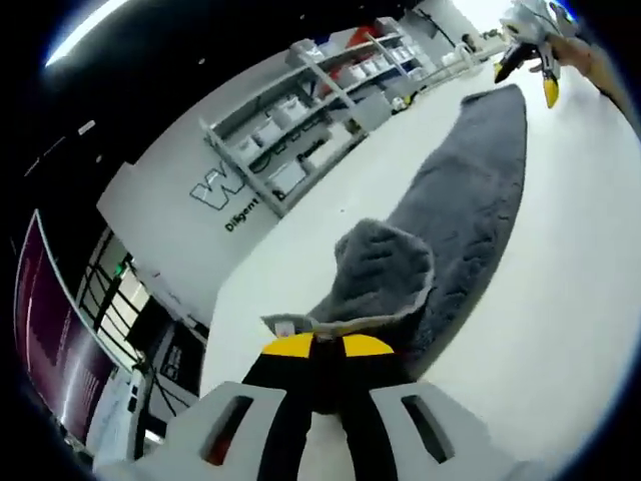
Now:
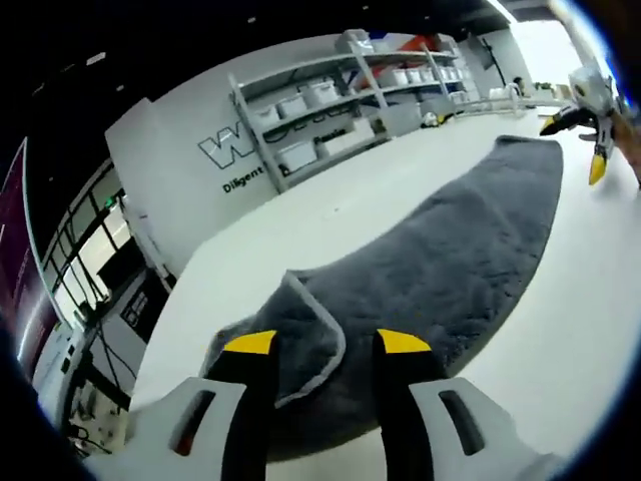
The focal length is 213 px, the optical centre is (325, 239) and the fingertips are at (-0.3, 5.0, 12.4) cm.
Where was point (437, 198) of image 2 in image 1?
[425, 170]
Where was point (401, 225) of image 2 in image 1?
[404, 200]
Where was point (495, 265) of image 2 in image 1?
[485, 200]
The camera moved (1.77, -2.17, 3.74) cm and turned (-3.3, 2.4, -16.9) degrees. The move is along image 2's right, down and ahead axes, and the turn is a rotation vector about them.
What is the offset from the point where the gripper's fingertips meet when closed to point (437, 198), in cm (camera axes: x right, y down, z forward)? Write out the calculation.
Match in image 1: (425, 170)
Lens distortion: too large to triangulate
Depth by eye ≈ 27.2 cm
Right of the camera ≈ 16.1 cm
Down from the camera ≈ -5.9 cm
Offset = (right, down, depth) - fingertips = (16.1, -5.9, 27.2) - (-0.3, 5.0, 12.4) = (16.4, -10.9, 14.8) cm
Between the fingers? no
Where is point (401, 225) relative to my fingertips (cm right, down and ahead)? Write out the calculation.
Match in image 1: (404, 200)
Lens distortion: small
Without the rotation = (404, 200) rotated by (3.3, -2.4, 16.9) degrees = (404, 211)
Disparity in y = 211 - 225 = -14 px
Pixels from centre = 211 - 239 = -28 px
Depth = (focal length * move down - pixels from centre * move ahead) / disparity = (213 * (-2.17) - (-28) * 3.74) / (-14) = (-462.21 - (-104.72)) / (-14) = -357.49 / (-14) = 25.5 cm
Right of the camera ≈ 9.5 cm
Down from the camera ≈ -1.7 cm
Offset = (right, down, depth) - fingertips = (9.5, -1.7, 25.5) - (-0.3, 5.0, 12.4) = (9.8, -6.7, 13.1) cm
Between the fingers? no
